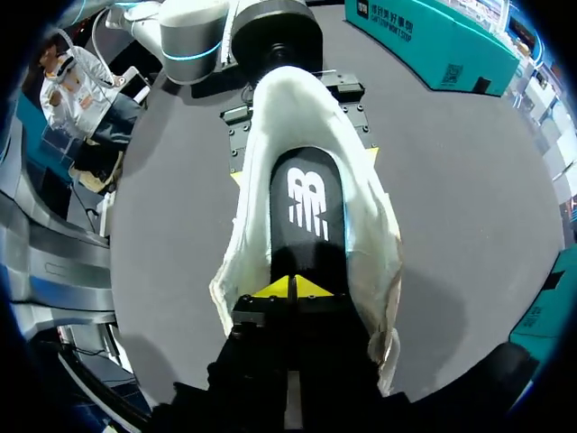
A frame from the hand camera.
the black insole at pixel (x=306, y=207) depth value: 14.4 cm
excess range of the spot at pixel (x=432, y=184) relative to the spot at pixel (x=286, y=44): 6.9 cm
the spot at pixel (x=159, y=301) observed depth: 18.4 cm
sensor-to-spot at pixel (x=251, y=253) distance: 11.5 cm
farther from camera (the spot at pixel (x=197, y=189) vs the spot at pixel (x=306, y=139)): the spot at pixel (x=197, y=189)
